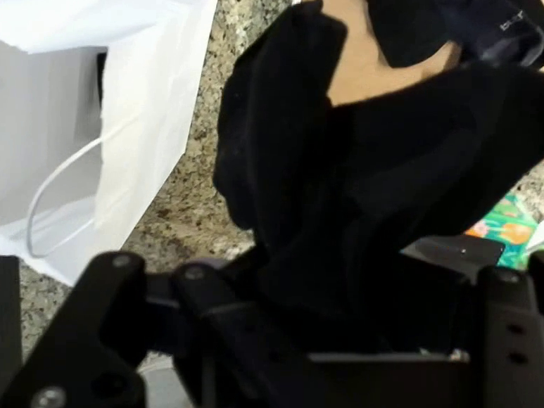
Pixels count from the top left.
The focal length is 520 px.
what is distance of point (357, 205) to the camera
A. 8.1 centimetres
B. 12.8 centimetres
B
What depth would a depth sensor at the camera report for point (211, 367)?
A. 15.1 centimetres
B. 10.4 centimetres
B
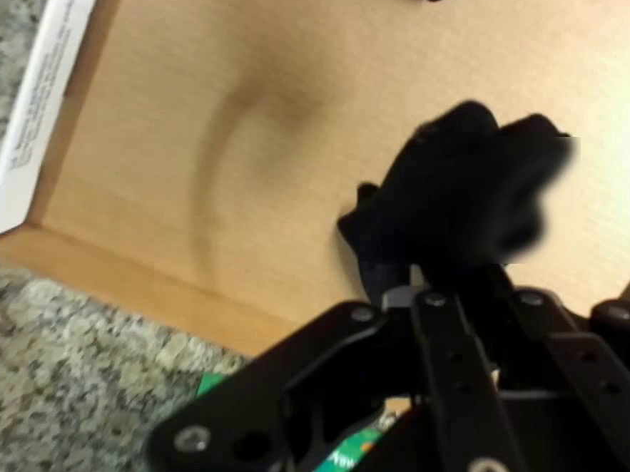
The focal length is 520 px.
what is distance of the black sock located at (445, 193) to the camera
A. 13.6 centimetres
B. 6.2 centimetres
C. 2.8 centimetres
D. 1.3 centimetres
A
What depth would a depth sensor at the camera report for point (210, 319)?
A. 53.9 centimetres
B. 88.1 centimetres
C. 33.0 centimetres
C
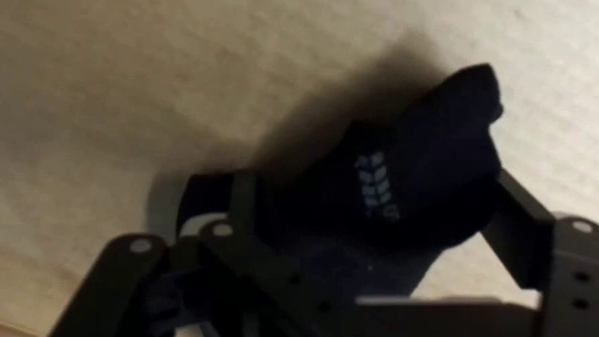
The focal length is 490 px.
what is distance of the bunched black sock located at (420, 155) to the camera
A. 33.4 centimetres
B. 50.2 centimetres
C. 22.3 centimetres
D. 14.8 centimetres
D
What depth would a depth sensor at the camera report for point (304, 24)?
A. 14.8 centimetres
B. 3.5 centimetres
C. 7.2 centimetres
A
